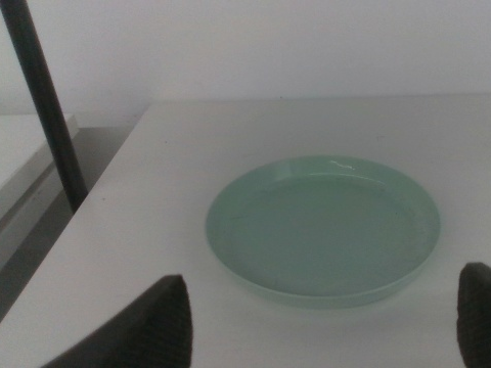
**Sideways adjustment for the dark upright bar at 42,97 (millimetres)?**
229 to the left

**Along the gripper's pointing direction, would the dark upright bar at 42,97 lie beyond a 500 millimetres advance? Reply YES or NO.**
NO

